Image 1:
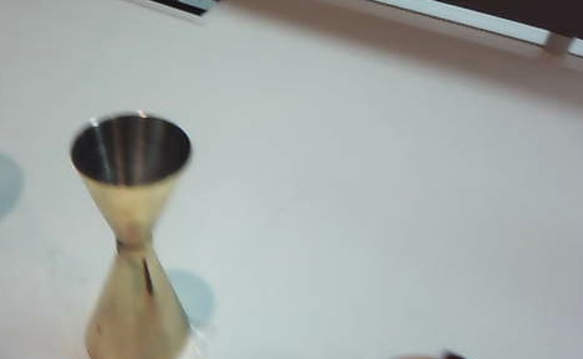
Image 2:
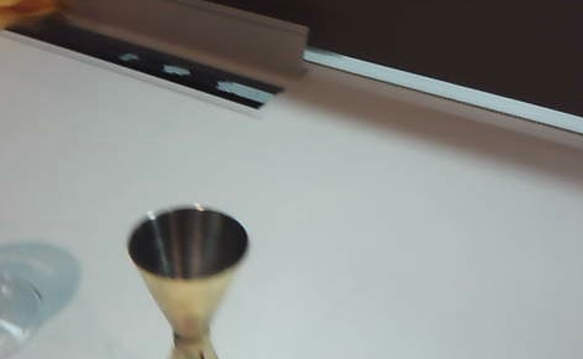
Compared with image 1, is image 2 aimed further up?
yes
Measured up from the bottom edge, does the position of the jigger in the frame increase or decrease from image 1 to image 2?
decrease
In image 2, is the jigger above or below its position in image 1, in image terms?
below
